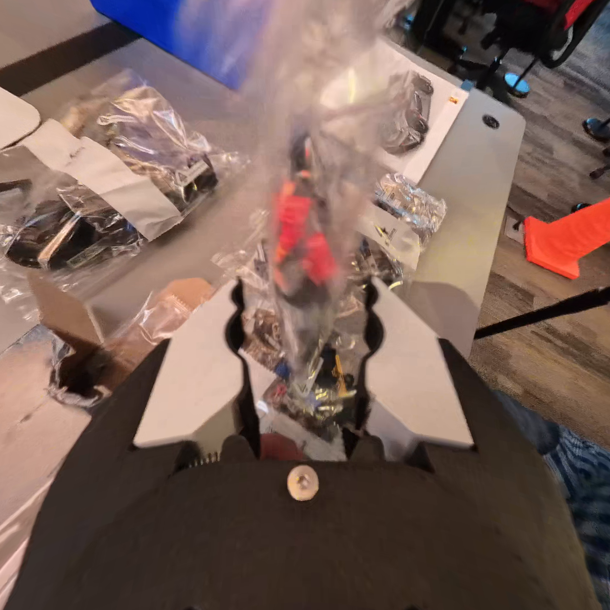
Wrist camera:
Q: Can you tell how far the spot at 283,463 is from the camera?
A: 5.2 cm
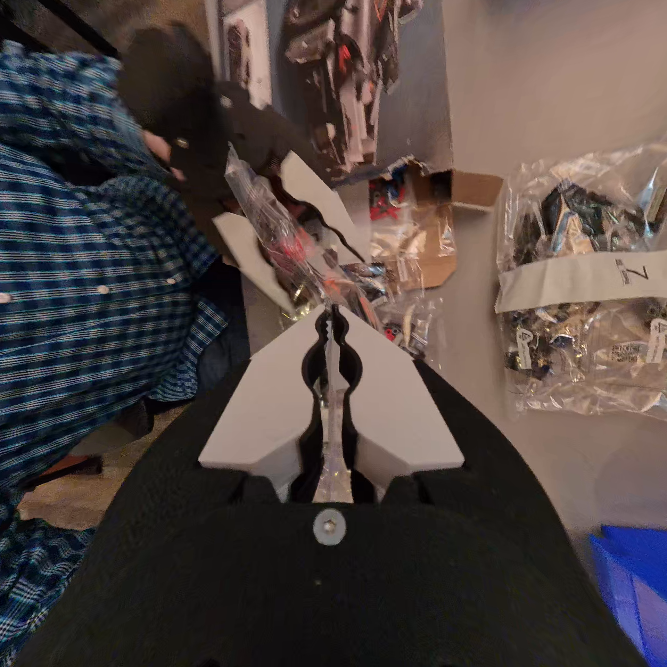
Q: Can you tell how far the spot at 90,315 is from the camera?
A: 33.4 cm
